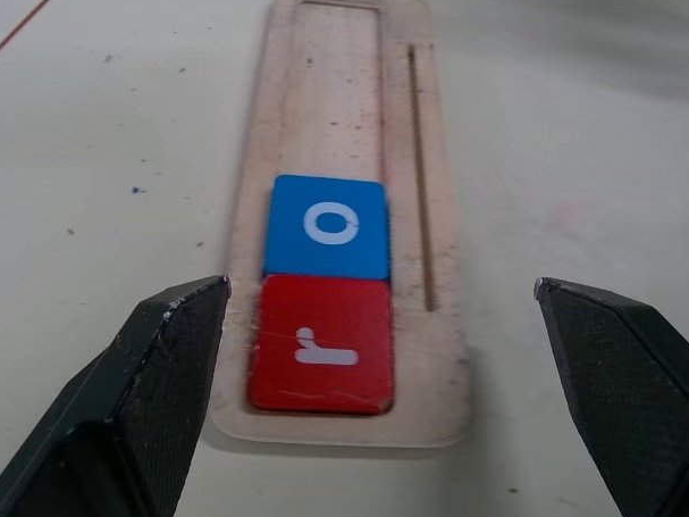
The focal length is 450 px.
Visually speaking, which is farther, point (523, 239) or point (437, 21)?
point (437, 21)

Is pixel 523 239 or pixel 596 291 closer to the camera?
pixel 596 291

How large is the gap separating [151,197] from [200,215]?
17 mm

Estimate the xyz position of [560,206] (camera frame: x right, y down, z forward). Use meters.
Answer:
(0.071, -0.017, 0.146)

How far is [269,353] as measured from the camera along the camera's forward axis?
10.1 cm

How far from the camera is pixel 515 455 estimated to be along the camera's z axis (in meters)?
0.102

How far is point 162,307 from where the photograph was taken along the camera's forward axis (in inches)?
2.84

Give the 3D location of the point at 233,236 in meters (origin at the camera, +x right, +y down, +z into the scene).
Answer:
(-0.030, -0.006, 0.122)

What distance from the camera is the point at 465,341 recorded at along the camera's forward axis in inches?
4.57

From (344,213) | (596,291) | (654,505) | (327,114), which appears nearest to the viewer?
(654,505)

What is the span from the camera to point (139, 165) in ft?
0.466

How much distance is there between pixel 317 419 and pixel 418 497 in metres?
0.028

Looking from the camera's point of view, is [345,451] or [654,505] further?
[345,451]

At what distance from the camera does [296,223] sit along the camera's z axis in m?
0.121

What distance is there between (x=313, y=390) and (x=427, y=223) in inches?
2.34

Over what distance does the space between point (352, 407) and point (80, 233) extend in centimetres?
9.3

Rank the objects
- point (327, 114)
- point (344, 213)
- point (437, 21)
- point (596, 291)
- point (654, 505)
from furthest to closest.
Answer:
1. point (437, 21)
2. point (327, 114)
3. point (344, 213)
4. point (596, 291)
5. point (654, 505)

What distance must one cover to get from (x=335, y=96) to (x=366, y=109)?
1.3 cm

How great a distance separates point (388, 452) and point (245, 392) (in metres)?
0.035

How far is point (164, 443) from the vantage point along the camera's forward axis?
68 mm

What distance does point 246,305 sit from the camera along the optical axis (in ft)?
0.358

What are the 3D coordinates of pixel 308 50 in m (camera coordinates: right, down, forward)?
(-0.014, -0.080, 0.171)

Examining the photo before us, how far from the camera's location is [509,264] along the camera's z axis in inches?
5.16
